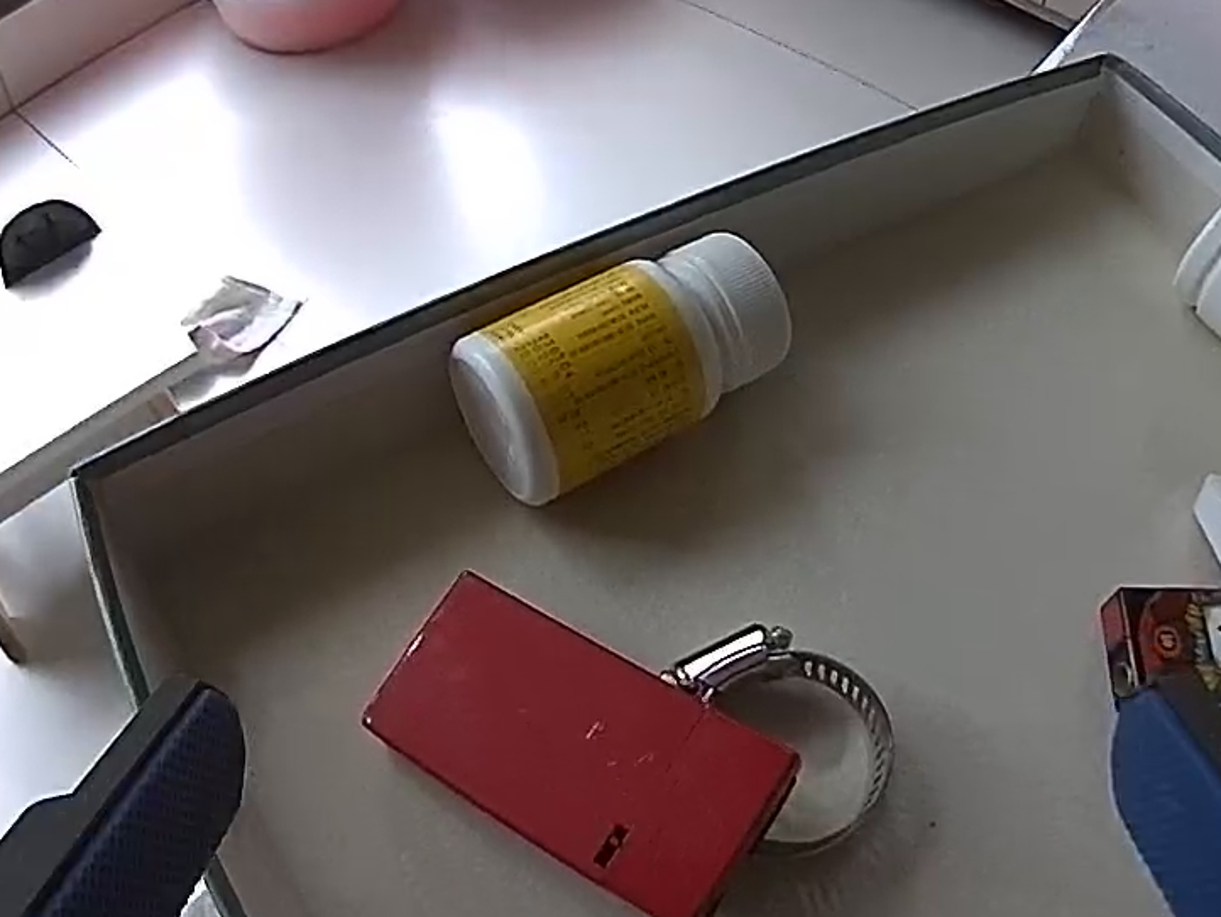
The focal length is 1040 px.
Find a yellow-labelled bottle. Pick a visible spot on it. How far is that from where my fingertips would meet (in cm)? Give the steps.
Where the fingertips would meet: pixel (674, 663), depth ≈ 13.1 cm
Yellow-labelled bottle: pixel (611, 388), depth ≈ 19.0 cm
Forward = object depth - fingertip depth = 19.0 - 13.1 = 5.9 cm
Right of the fingertips ≈ -1.2 cm
Down from the fingertips ≈ -3.5 cm
Distance = sqrt(forward^2 + right^2 + down^2) = sqrt(5.9^2 + (-1.2)^2 + (-3.5)^2) = 7.0 cm
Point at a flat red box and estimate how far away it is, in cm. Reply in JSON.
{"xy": [577, 768], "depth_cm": 15.5}
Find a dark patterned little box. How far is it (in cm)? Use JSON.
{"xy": [1169, 642], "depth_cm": 18.2}
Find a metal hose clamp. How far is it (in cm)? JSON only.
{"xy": [822, 726], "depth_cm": 17.7}
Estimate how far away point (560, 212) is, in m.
1.063
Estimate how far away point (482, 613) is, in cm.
16.7
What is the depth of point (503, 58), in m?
1.225
